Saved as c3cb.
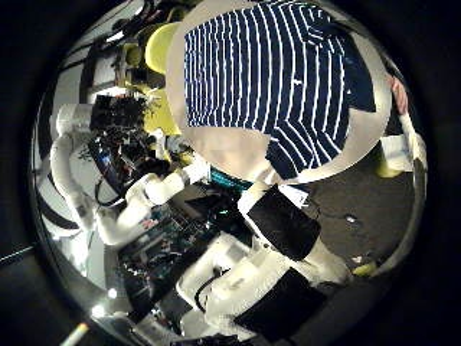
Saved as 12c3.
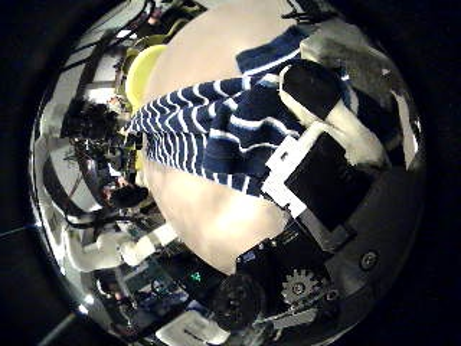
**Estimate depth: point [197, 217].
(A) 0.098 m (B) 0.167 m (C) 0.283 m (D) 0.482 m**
(C) 0.283 m

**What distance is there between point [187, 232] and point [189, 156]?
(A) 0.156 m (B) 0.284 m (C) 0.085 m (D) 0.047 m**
(B) 0.284 m

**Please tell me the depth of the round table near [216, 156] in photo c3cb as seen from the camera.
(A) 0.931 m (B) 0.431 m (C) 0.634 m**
(B) 0.431 m

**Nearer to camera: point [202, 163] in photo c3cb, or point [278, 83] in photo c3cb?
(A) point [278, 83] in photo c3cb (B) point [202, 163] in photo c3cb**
(A) point [278, 83] in photo c3cb

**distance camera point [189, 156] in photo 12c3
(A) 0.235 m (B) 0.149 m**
(A) 0.235 m

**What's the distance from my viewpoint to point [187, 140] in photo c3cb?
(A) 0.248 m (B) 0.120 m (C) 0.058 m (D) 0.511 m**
(D) 0.511 m

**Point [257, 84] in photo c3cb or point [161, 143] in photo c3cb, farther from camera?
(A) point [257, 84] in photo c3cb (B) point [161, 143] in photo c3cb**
(B) point [161, 143] in photo c3cb

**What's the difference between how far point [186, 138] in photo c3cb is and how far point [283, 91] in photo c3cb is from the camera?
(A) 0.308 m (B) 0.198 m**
(A) 0.308 m

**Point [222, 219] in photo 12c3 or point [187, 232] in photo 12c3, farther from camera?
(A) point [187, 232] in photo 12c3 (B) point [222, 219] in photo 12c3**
(A) point [187, 232] in photo 12c3

